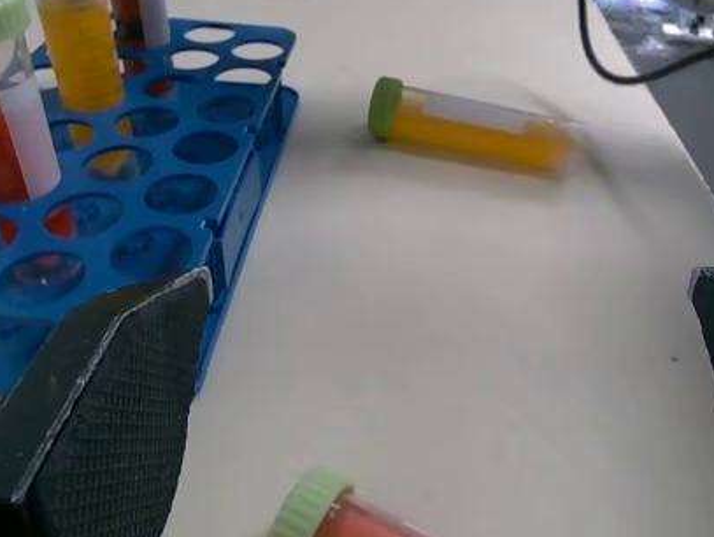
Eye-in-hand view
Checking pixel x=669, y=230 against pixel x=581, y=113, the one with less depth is pixel x=669, y=230.
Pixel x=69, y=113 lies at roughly 31.2 cm from the camera.
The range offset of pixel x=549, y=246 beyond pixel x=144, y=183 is 5.2 cm.
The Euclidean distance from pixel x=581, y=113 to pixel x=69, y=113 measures 29.8 cm.
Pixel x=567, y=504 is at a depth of 22.0 cm.
